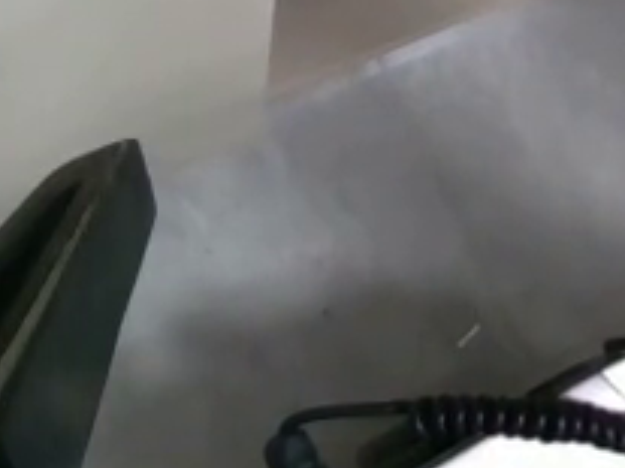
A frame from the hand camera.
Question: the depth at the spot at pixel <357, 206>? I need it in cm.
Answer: Its depth is about 72.5 cm.

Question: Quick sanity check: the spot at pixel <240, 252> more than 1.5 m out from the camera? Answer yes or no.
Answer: No

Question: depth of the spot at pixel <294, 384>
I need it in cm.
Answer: Somewhere near 70.0 cm.

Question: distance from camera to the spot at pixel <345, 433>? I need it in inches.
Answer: 20.0 in, roughly.

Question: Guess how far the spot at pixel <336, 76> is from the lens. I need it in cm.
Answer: Approximately 72.1 cm.

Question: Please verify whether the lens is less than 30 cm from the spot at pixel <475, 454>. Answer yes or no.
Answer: No

